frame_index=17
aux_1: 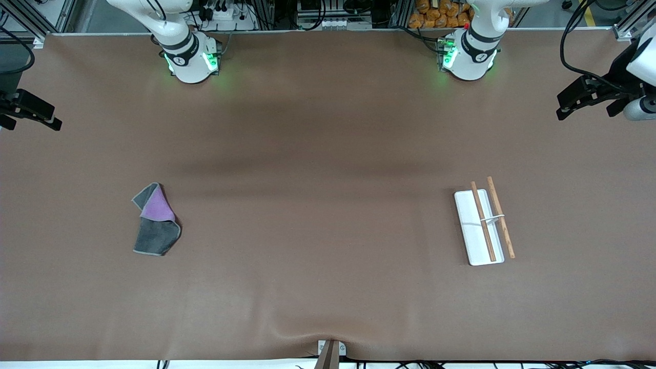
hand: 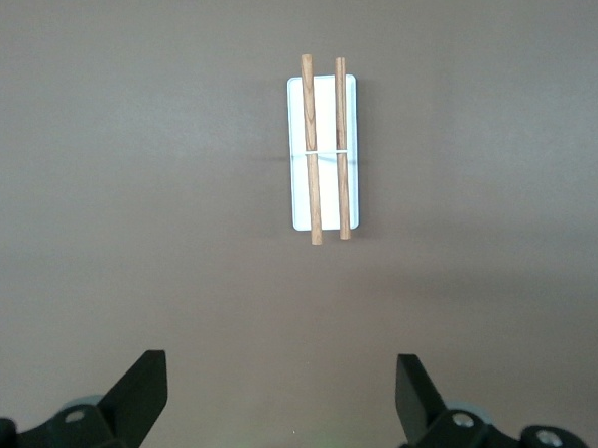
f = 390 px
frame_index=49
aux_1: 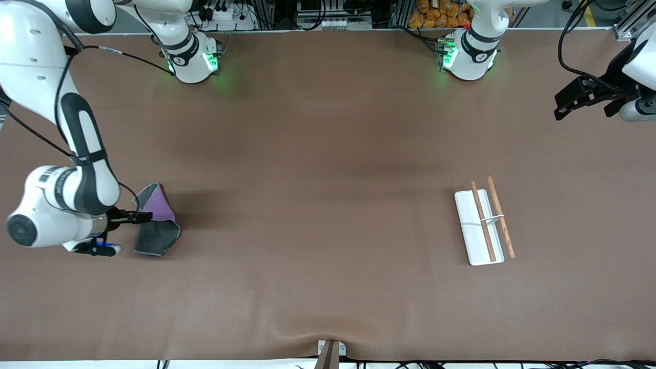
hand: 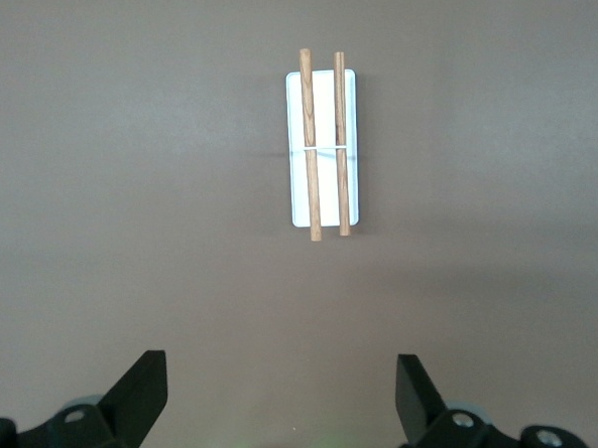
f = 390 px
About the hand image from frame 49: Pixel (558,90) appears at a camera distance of 0.59 meters.
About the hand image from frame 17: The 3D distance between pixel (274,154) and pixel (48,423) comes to 0.55 meters.
